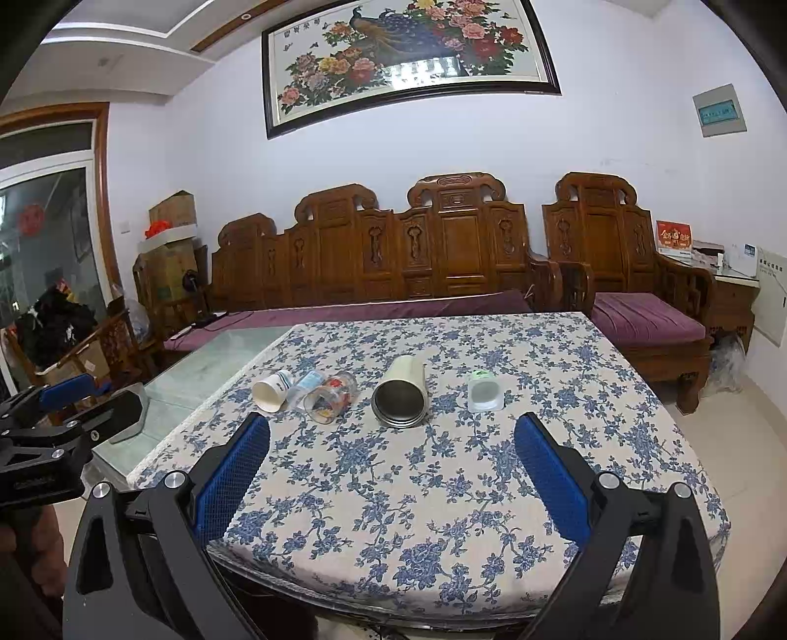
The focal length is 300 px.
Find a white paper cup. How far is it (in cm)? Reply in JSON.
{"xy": [269, 392], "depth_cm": 56.1}
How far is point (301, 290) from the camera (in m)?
1.78
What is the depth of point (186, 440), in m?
0.48
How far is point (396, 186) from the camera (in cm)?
154.6
